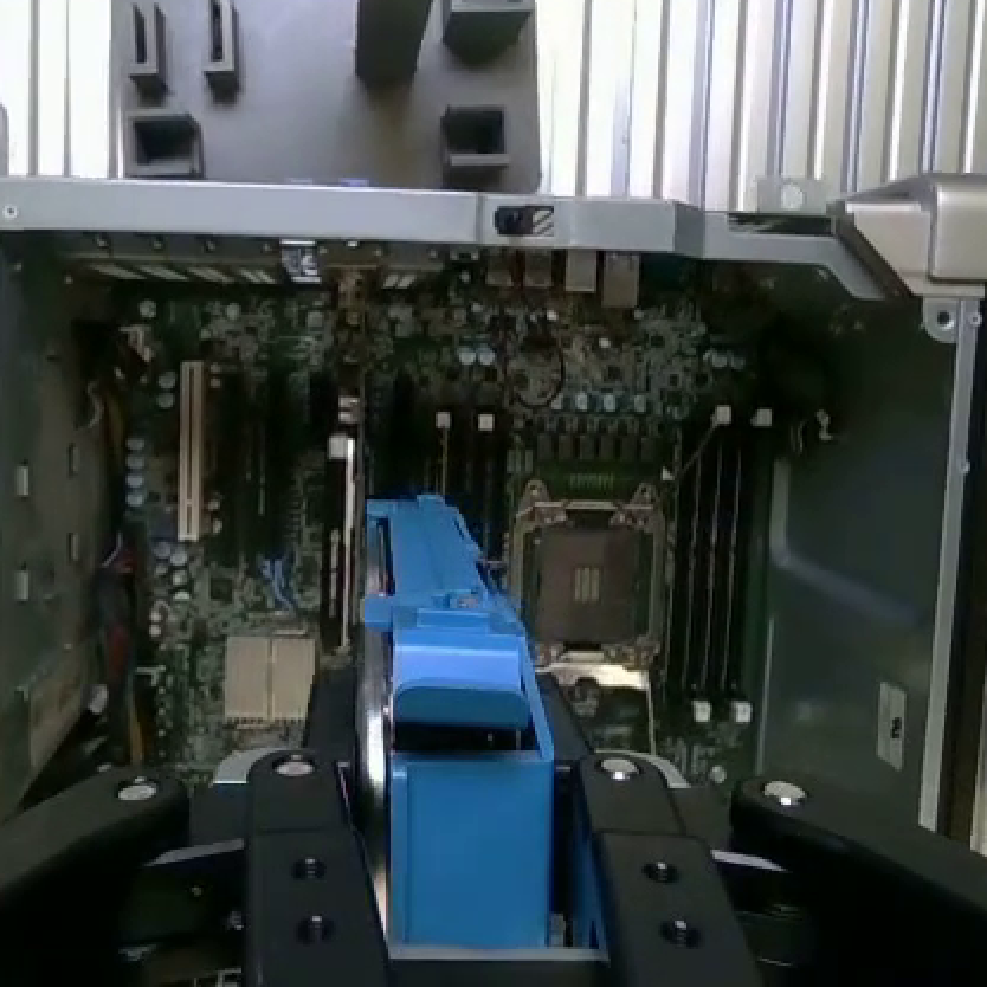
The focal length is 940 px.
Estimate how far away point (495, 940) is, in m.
0.119
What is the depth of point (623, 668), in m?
0.464
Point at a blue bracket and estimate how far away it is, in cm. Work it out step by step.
Pixel: (472, 810)
Opposite edges: (394, 729), (543, 716)
Size in pixels = √((543 - 394)² + (729 - 716)²) = 150 px
Real size ≈ 2.1 cm
Depth = focal length · real size / size in pixels = 940 · 2.1 / 150 = 13.2 cm
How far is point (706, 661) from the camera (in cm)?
46.8
